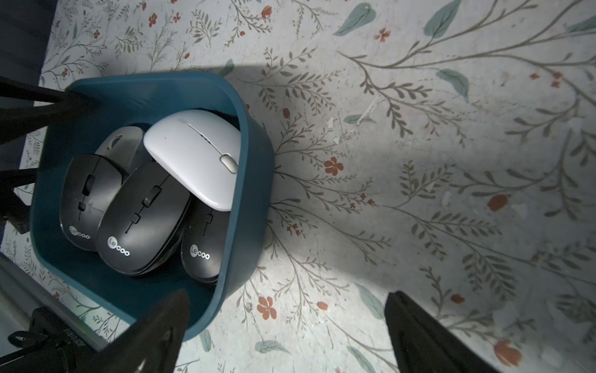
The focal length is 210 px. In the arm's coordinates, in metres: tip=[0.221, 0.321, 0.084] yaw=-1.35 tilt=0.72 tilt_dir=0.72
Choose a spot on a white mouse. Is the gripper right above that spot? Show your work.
White mouse: pixel (193, 154)
Where the gripper would land: (326, 267)
Offset right in the image ≈ -0.078 m
Offset up in the image ≈ 0.075 m
Image right, in the arm's axes = (cos(yaw), sin(yaw)) = (cos(-1.35), sin(-1.35)) = (0.219, -0.976)
Image up, in the arm's axes = (-sin(yaw), cos(yaw)) = (0.976, 0.219)
Move = offset right × image right + offset up × image up = -0.078 × (0.219, -0.976) + 0.075 × (0.976, 0.219) = (0.056, 0.093) m
New position = tip + move = (0.221, 0.321) + (0.056, 0.093) = (0.277, 0.414) m
Length of the move = √(0.056² + 0.093²) = 0.109 m
Lined up (within 0.02 m)? 0.109 ≥ 0.02, so no
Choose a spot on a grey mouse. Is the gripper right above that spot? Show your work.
Grey mouse: pixel (120, 142)
Where the gripper would land: (326, 267)
Offset right in the image ≈ -0.196 m
Offset up in the image ≈ 0.104 m
Image right, in the arm's axes = (cos(yaw), sin(yaw)) = (cos(-1.35), sin(-1.35)) = (0.219, -0.976)
Image up, in the arm's axes = (-sin(yaw), cos(yaw)) = (0.976, 0.219)
Move = offset right × image right + offset up × image up = -0.196 × (0.219, -0.976) + 0.104 × (0.976, 0.219) = (0.059, 0.214) m
New position = tip + move = (0.221, 0.321) + (0.059, 0.214) = (0.280, 0.535) m
Length of the move = √(0.059² + 0.214²) = 0.222 m
Lined up (within 0.02 m)? 0.222 ≥ 0.02, so no
